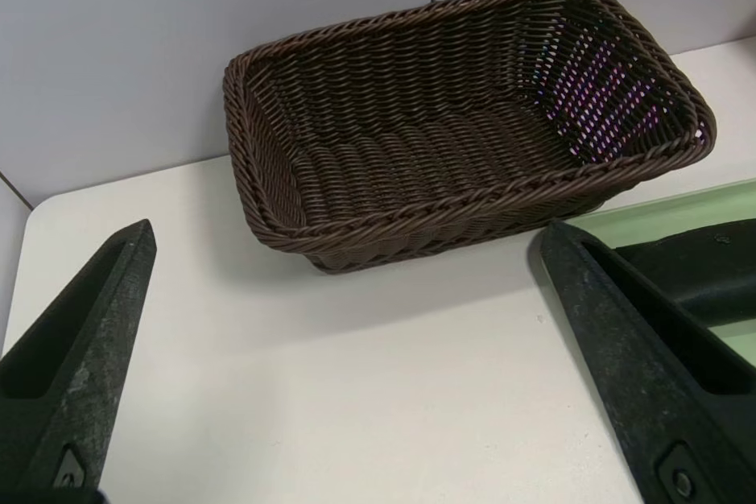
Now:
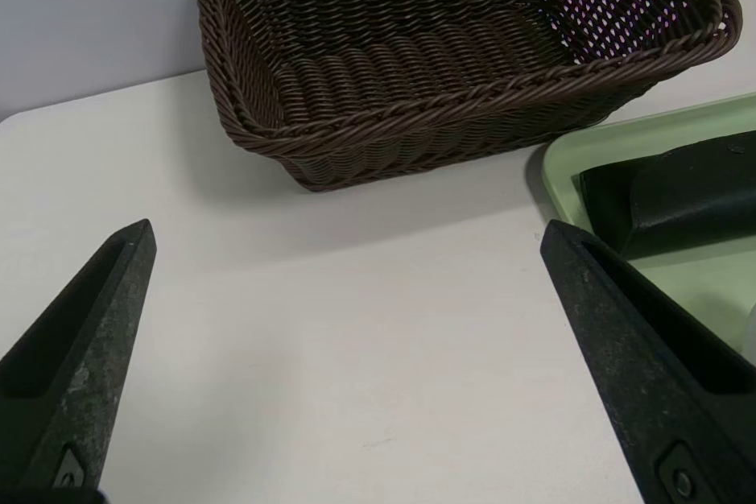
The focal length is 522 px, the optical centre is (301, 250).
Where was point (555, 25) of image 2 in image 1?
[551, 116]
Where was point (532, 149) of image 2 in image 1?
[534, 233]
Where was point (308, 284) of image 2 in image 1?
[326, 364]
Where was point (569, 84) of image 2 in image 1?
[563, 187]
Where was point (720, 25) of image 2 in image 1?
[697, 133]
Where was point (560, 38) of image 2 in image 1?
[556, 128]
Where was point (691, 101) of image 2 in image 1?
[681, 187]
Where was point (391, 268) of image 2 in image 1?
[404, 349]
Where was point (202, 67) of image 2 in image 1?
[225, 153]
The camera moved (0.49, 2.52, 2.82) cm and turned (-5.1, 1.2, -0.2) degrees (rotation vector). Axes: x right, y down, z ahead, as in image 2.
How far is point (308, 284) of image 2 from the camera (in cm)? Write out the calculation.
Match in image 1: (326, 364)
Lens distortion: small
Without the rotation = (326, 364) rotated by (5.1, -1.2, 0.2) degrees = (314, 316)
Disparity in y = 316 - 284 = 32 px
Pixels from centre = 316 - 250 = 66 px
Depth = (focal length × move down - pixels from centre × move ahead) / disparity = (522 × 2.52 - 66 × 2.82) / 32 = (1315.44 - 186.12) / 32 = 1129.32 / 32 = 35.3 cm
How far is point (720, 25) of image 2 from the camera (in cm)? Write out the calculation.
Match in image 1: (697, 133)
Lens distortion: small
Without the rotation = (697, 133) rotated by (5.1, -1.2, 0.2) degrees = (690, 87)
Disparity in y = 87 - 25 = 62 px
Pixels from centre = 87 - 250 = -163 px
Depth = (focal length × move down - pixels from centre × move ahead) / disparity = (522 × 2.52 - (-163) × 2.82) / 62 = (1315.44 - (-459.66)) / 62 = 1775.1 / 62 = 28.6 cm
